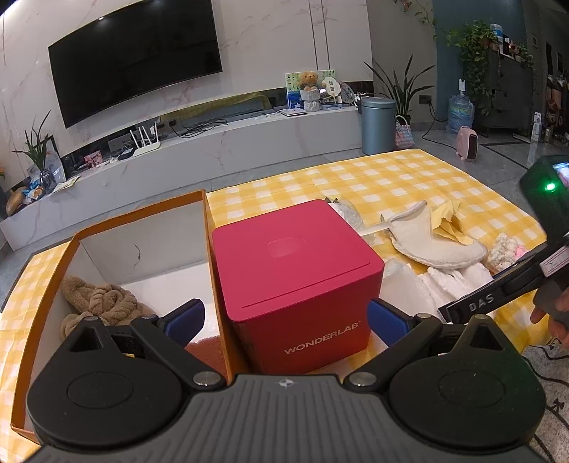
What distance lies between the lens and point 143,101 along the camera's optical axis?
4.721ft

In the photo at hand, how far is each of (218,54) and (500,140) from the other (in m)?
2.723

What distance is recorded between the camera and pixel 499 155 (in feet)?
5.323

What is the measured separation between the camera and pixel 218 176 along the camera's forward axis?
166.0cm

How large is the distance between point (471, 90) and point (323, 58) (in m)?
1.651

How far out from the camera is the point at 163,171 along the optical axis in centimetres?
152.8

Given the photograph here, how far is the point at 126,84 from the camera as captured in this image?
1.268m

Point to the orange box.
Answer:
(49, 297)

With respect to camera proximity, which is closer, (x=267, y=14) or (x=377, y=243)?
(x=377, y=243)

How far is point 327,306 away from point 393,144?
1.758 m

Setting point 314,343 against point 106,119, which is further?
point 106,119

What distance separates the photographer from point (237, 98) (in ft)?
5.398

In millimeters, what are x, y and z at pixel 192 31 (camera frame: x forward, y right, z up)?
(1206, -572, 1271)

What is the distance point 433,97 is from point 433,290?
2.543 metres

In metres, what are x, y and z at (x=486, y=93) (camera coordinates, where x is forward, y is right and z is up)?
(1.792, 2.007, 1.445)

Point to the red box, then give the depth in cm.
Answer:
(299,281), 18.3 cm

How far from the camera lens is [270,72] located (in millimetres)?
1585

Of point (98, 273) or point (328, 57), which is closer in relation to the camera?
point (98, 273)

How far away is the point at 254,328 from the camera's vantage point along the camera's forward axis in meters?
0.169
